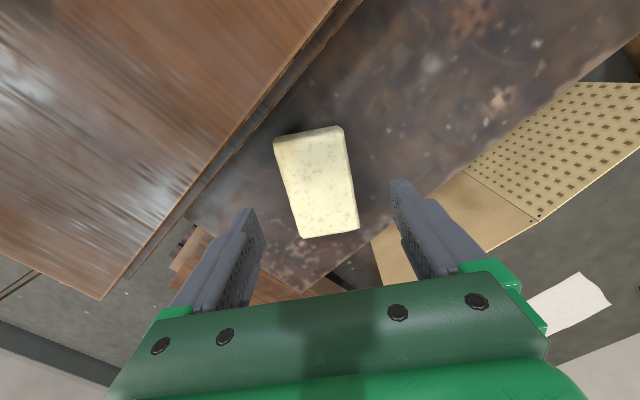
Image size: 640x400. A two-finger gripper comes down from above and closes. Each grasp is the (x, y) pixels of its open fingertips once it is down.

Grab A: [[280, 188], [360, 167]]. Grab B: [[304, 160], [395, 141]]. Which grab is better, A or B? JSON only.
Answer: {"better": "A", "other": "finger_hits_object"}

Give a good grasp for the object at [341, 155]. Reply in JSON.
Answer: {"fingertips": [[278, 188], [362, 171]]}

